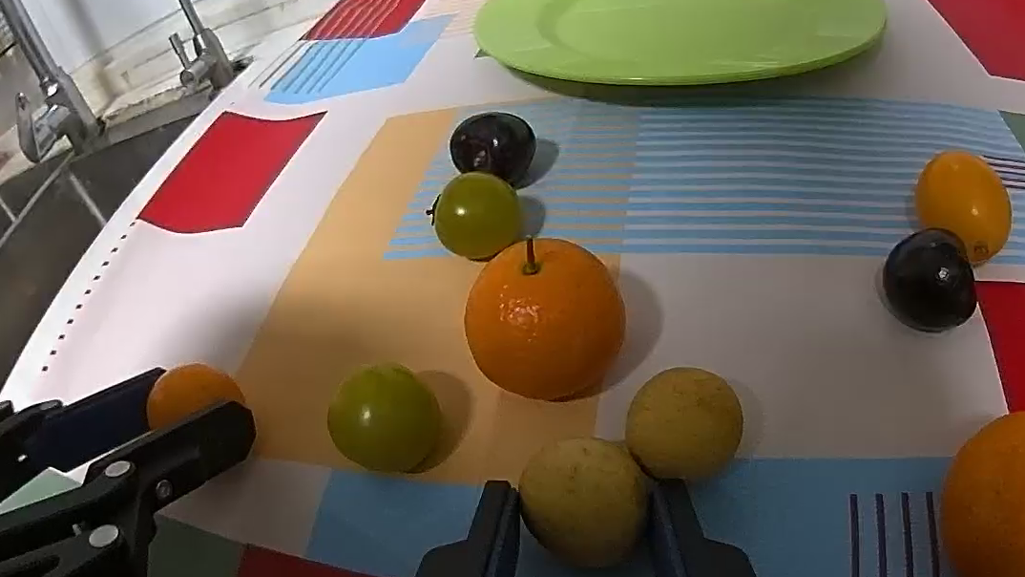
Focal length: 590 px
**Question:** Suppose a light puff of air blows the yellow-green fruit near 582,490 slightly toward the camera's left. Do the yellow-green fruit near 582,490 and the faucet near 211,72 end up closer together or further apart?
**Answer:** Closer together.

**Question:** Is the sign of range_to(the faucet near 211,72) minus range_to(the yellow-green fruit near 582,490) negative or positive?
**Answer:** Positive.

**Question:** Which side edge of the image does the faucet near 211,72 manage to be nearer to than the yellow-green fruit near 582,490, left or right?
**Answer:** Left.

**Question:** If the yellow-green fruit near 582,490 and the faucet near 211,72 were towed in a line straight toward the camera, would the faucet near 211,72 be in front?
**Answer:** No.

